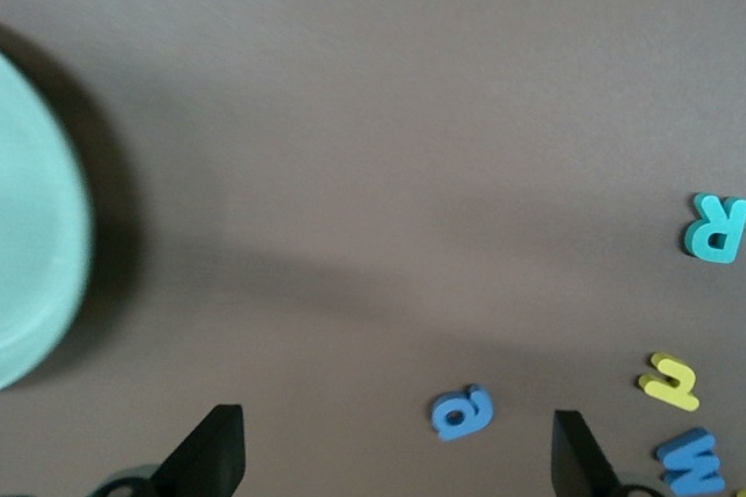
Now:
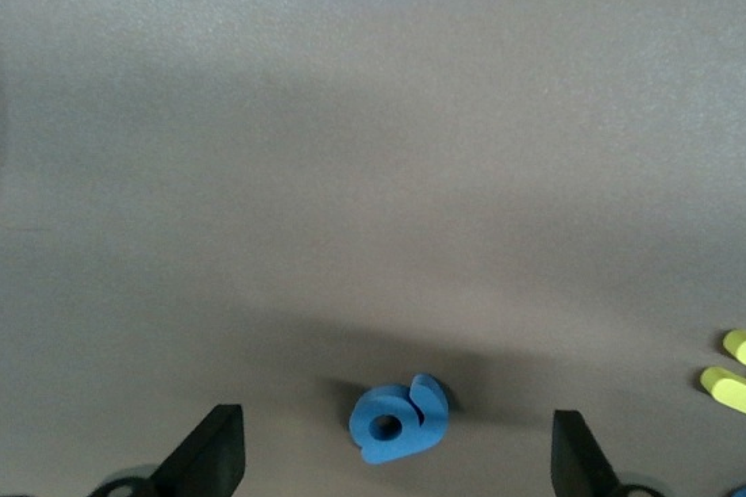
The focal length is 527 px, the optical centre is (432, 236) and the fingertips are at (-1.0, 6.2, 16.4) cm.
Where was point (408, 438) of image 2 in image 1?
[468, 424]
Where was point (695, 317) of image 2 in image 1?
[635, 345]
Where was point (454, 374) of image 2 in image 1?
[496, 382]
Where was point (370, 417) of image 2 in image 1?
[445, 412]
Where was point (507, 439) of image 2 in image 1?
[527, 422]
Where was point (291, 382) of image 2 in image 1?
[396, 392]
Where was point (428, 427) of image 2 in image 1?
[481, 416]
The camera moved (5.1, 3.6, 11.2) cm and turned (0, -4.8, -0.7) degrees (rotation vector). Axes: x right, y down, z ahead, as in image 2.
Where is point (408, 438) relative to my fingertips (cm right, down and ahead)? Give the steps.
Same point in image 1: (468, 424)
Lens distortion: small
With the camera's turn undone = (468, 424) rotated by (0, 4.8, 0.7) degrees = (510, 426)
Shift in x = 510 - 408 = 102 px
Pixels from centre = 510 - 432 = 78 px
Depth = (focal length · move right - pixels from centre · move ahead) / shift = (527 · 5.1 - 78 · 11.2) / 102 = (2687.7 - 873.6) / 102 = 1814.1 / 102 = 17.8 cm
Right of the camera = (x - centre x) · depth / focal length = (408 - 432) · 17.8 / 527 = -0.8 cm
Down from the camera = (y - centre y) · depth / focal length = (438 - 236) · 17.8 / 527 = 6.8 cm
From the fingertips = (right, down, depth) - fingertips = (-0.8, 6.8, 17.8) - (-1.0, 6.2, 16.4) = (0.2, 0.6, 1.4) cm
Between the fingers? maybe
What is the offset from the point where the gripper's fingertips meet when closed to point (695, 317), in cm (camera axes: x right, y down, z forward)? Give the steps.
Same point in image 1: (635, 345)
Lens distortion: small
With the camera's turn undone = (635, 345) rotated by (0, 4.8, 0.7) degrees = (686, 352)
Shift in y = 352 - 317 = 35 px
Pixels from centre = 352 - 236 = 116 px
Depth = (focal length · move down - pixels from centre · move ahead) / shift = (527 · 3.6 - 116 · 11.2) / 35 = (1897.2 - 1299.2) / 35 = 598 / 35 = 17.1 cm
Right of the camera = (x - centre x) · depth / focal length = (695 - 432) · 17.1 / 527 = 8.5 cm
Down from the camera = (y - centre y) · depth / focal length = (317 - 236) · 17.1 / 527 = 2.6 cm
From the fingertips = (right, down, depth) - fingertips = (8.5, 2.6, 17.1) - (-1.0, 6.2, 16.4) = (9.5, -3.6, 0.7) cm
Between the fingers? no
